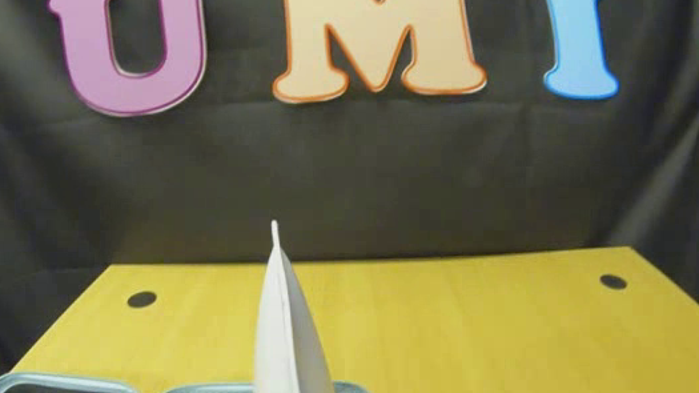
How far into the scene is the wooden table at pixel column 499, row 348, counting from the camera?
The wooden table at pixel column 499, row 348 sits about 50.7 centimetres away.

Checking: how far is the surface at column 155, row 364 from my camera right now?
The surface at column 155, row 364 sits about 48.7 centimetres away.

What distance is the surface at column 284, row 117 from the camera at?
66.8 centimetres.

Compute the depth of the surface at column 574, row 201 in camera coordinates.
74.7 centimetres from the camera.

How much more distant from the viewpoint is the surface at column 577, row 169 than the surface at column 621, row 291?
10.7 centimetres farther.

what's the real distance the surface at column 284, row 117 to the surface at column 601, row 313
About 61.6 centimetres apart.

